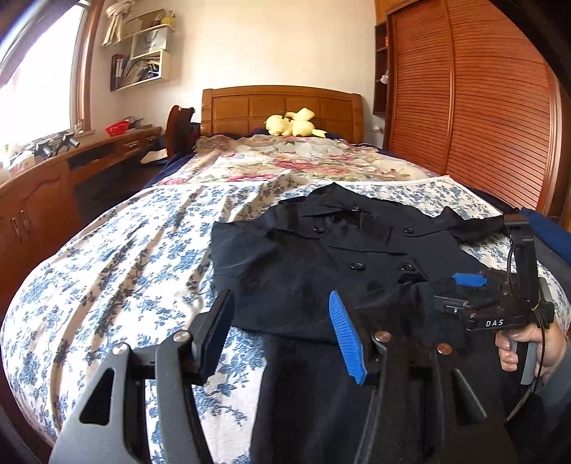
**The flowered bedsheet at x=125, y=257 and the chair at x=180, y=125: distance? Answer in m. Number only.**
1.116

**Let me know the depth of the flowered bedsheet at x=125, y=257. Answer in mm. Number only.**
336

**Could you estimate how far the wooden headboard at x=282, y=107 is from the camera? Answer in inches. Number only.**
64.9

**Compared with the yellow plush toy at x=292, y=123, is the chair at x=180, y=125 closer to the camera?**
Yes.

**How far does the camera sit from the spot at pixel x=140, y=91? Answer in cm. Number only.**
140.7

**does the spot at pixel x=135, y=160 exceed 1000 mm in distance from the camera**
Yes.

